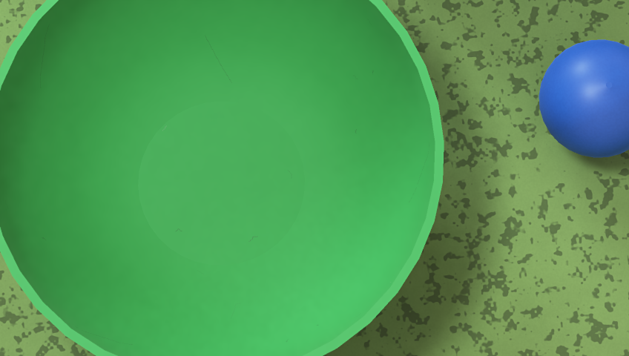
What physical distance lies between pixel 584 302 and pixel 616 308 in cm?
1.2

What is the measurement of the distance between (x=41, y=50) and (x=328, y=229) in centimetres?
12.2

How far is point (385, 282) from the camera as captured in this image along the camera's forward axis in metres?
0.566

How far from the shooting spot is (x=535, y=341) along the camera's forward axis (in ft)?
2.000

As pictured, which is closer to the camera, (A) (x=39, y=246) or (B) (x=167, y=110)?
(A) (x=39, y=246)

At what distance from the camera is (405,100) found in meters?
0.583

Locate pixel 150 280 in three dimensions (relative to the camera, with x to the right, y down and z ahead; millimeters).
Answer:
(-60, 37, 605)

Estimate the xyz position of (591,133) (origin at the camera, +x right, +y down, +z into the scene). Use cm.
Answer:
(9.8, -1.6, 58.8)

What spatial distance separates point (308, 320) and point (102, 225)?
85 mm

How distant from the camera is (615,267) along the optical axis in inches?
24.19

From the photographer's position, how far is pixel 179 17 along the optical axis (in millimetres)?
607

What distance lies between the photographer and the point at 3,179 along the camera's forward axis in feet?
1.871

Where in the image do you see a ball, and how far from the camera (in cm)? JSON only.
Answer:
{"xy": [588, 99], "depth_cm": 58.4}

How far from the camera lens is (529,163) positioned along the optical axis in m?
0.621

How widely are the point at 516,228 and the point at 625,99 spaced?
0.067 m

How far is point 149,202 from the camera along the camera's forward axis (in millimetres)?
614
